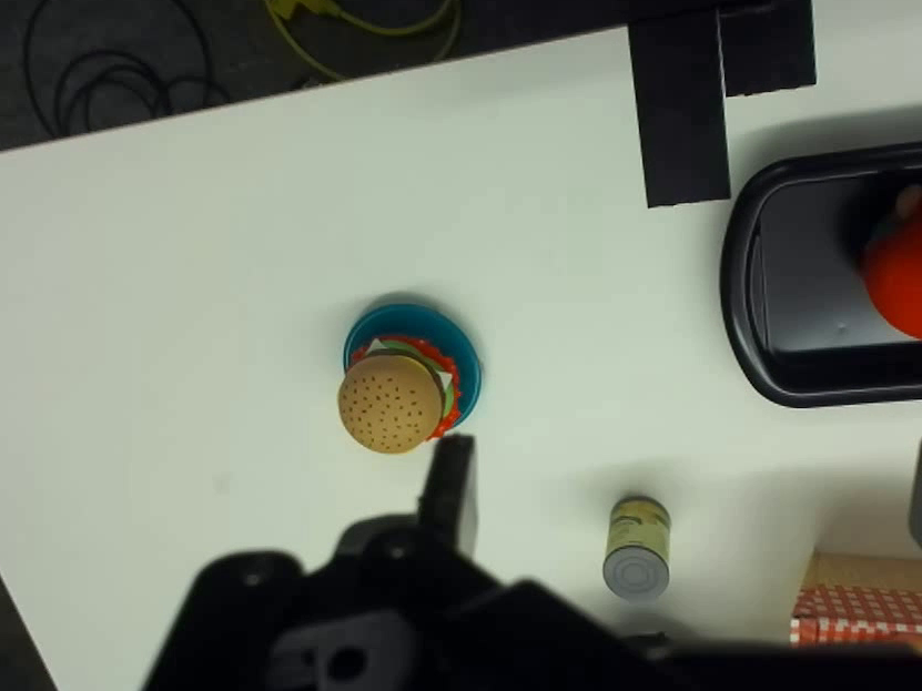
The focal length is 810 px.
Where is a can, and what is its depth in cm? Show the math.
Position in the image: (637, 542)
Edges: (635, 600), (637, 497)
Size in the image = √((637 - 635)² + (600 - 497)²) = 103 px
Real size ≈ 7.1 cm
Distance = focal length × real size / size in the image = 810 × 7.1 / 103 = 55.8 cm
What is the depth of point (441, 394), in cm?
52.6
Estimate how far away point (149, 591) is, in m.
0.70
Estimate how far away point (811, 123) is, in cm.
46.6
